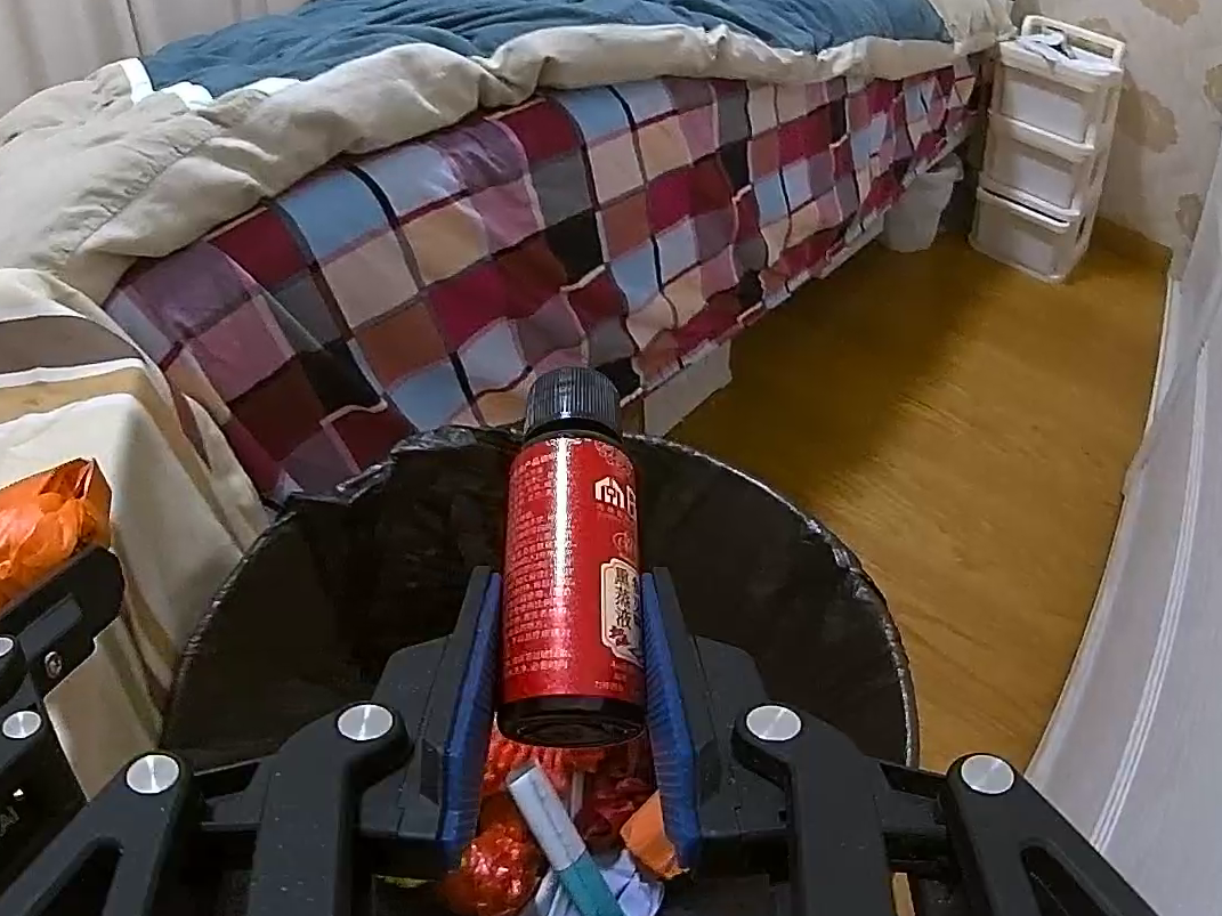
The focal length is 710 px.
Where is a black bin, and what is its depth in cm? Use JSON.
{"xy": [358, 574], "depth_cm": 31.9}
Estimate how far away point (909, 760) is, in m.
0.184
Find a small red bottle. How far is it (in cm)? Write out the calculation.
Pixel: (574, 548)
Edges: (504, 557), (638, 557)
Apparent span = 638 − 504 = 134 px
Actual span ≈ 2.2 cm
Depth = focal length × actual span ÷ apparent span = 710 × 2.2 ÷ 134 = 11.7 cm
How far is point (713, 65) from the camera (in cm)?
64.7
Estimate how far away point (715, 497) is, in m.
0.294
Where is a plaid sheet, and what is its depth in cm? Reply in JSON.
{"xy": [613, 228], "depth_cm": 65.9}
